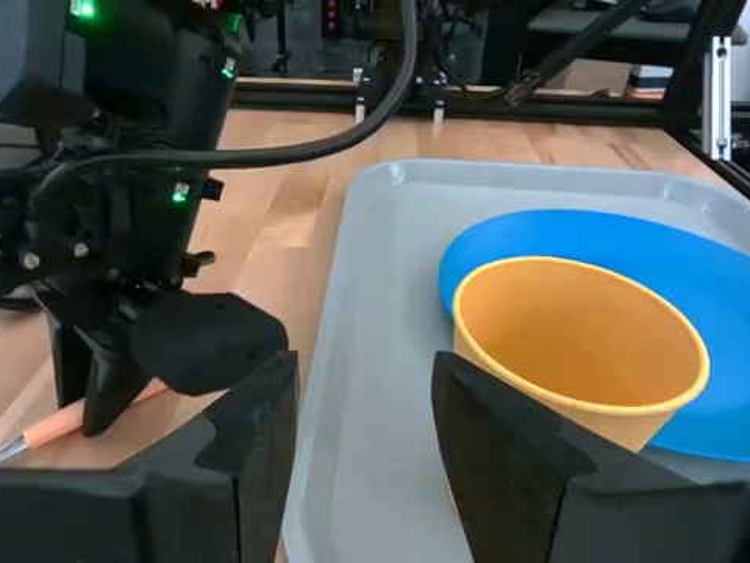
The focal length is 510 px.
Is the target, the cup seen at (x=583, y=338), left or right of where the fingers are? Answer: right
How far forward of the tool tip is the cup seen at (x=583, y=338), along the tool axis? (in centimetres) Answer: approx. 9.1 cm
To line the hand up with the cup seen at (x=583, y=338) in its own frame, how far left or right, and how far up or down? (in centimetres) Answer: right: 9.8 cm and down: 3.5 cm
